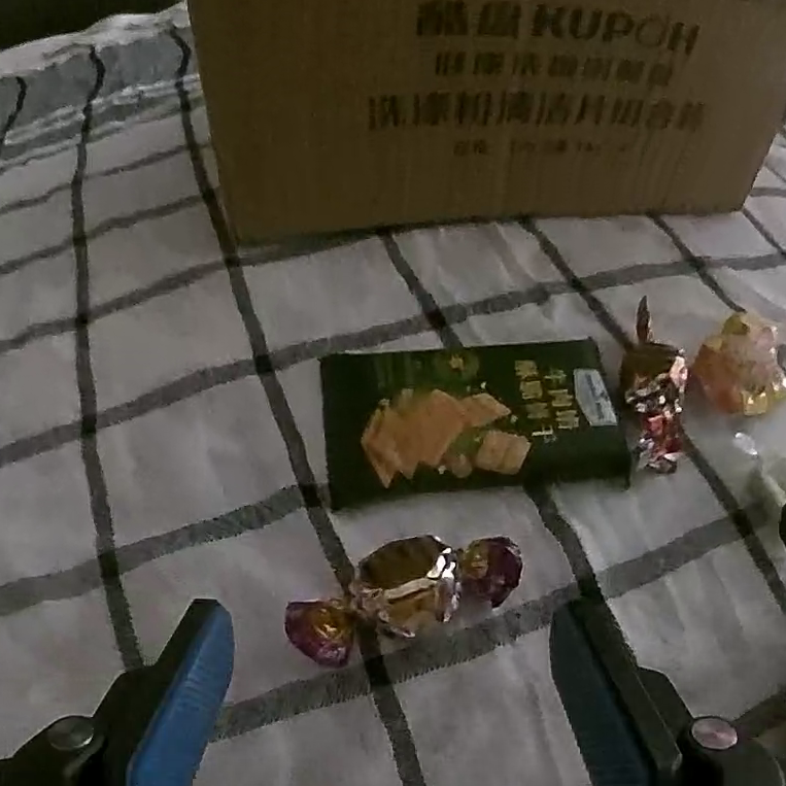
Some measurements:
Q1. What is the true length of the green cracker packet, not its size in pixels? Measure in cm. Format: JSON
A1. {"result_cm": 8.4}

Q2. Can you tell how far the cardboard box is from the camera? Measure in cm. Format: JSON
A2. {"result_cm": 16.2}

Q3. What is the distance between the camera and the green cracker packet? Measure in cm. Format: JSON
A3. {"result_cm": 17.3}

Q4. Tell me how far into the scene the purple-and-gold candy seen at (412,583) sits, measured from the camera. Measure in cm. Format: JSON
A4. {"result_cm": 14.0}

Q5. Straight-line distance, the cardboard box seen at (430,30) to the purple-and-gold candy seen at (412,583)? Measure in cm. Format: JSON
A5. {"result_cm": 15.9}

